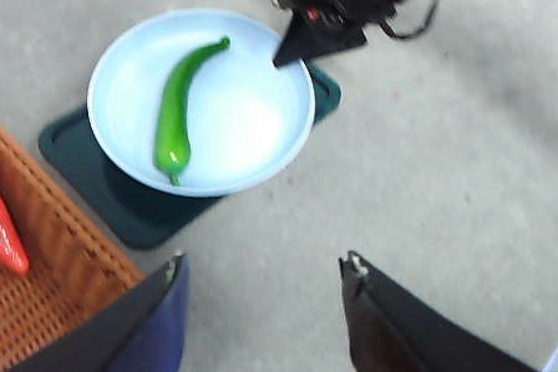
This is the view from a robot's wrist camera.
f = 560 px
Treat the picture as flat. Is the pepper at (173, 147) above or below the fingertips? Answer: above
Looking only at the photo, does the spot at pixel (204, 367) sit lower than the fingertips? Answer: yes
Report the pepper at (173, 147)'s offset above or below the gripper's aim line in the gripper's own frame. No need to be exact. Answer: down 9 cm
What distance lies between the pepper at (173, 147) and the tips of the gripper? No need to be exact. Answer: 37 cm
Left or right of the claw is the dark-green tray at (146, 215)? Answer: left
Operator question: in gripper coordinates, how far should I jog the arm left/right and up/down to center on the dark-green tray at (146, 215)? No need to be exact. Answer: left 10 cm, down 14 cm
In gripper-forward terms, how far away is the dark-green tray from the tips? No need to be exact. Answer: 32 cm
